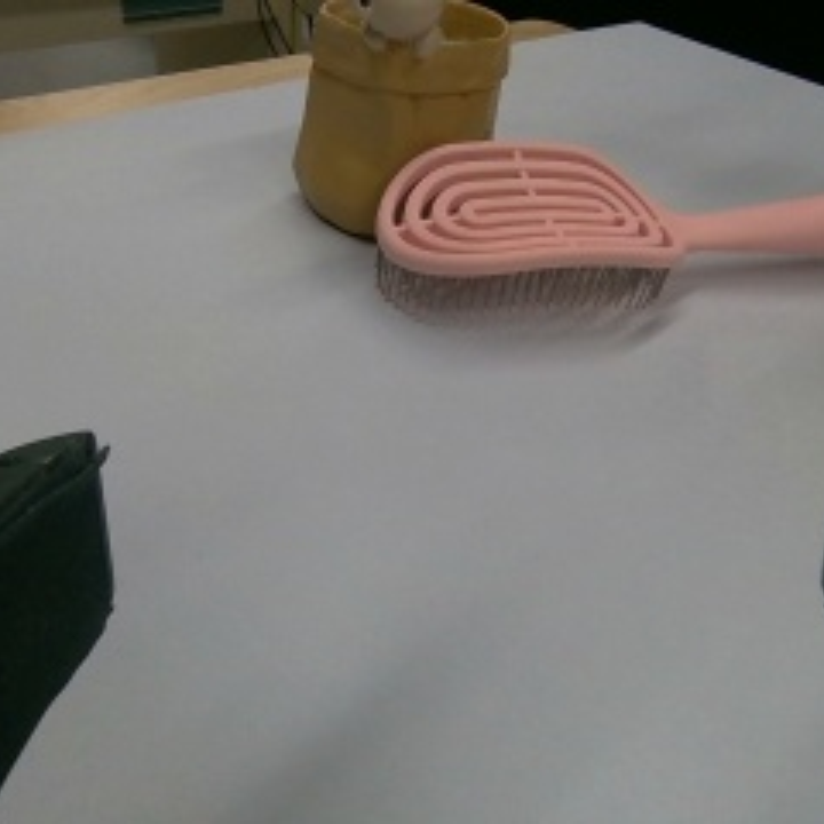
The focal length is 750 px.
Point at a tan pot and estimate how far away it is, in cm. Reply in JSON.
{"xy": [396, 101], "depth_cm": 27.3}
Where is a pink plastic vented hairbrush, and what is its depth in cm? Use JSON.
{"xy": [523, 228], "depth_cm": 26.4}
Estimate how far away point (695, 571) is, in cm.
19.7
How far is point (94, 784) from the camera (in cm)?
14.2
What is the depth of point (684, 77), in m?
0.538
